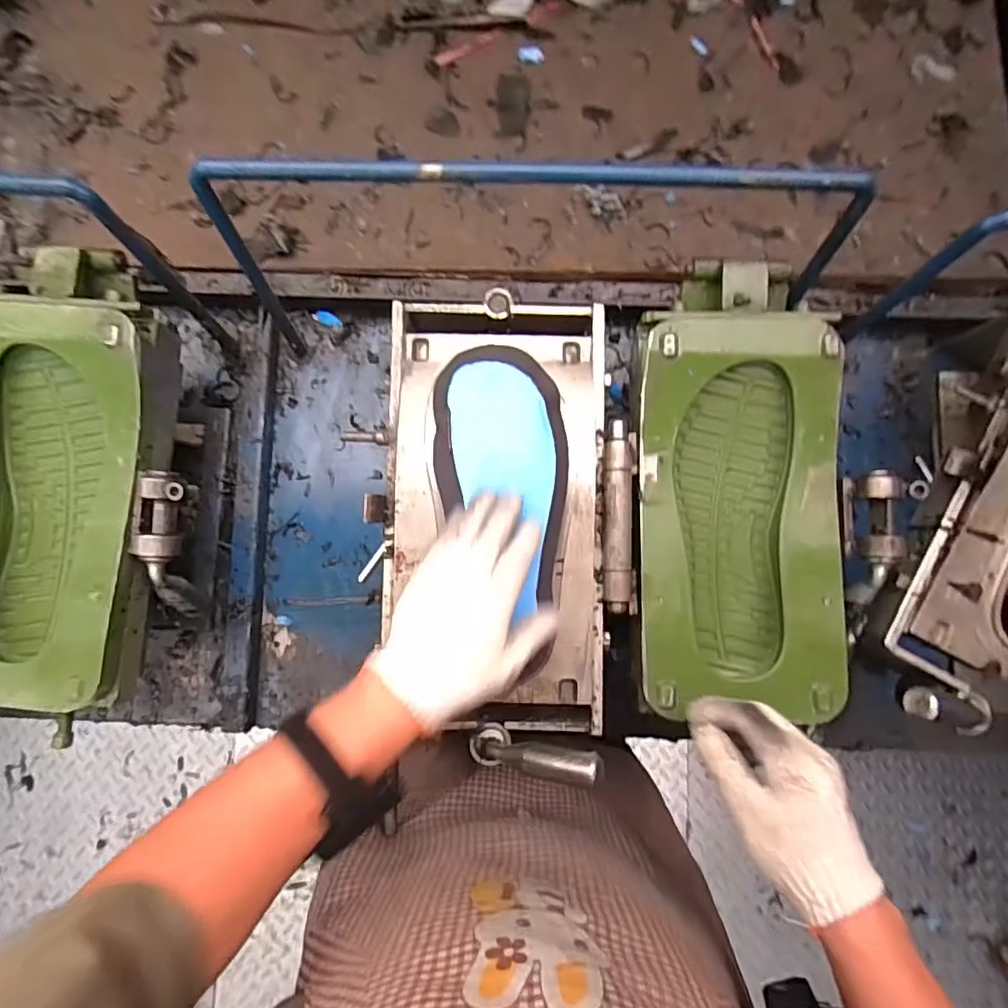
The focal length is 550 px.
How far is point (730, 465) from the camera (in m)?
0.451
